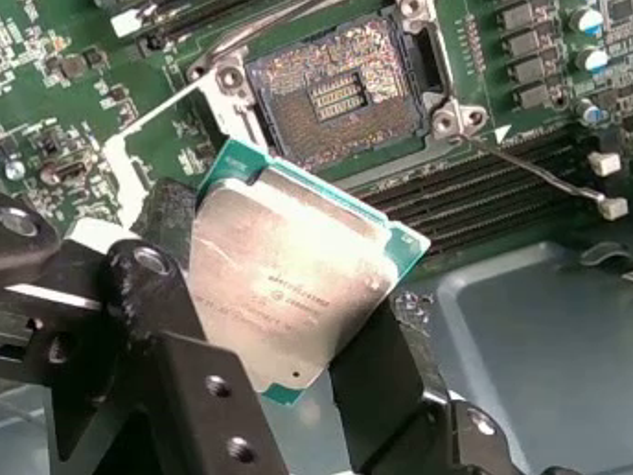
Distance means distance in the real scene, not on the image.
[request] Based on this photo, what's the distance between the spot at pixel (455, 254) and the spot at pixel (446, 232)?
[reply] 1.2 centimeters
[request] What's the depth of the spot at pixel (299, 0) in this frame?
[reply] 27.6 centimeters
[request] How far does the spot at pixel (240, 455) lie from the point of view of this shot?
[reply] 8.0 centimeters
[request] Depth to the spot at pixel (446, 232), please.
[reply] 32.2 centimeters
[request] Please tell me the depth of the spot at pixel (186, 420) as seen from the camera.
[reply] 7.9 centimeters
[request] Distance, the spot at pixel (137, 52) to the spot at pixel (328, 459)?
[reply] 16.8 centimeters
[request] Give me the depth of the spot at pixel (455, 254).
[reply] 32.7 centimeters
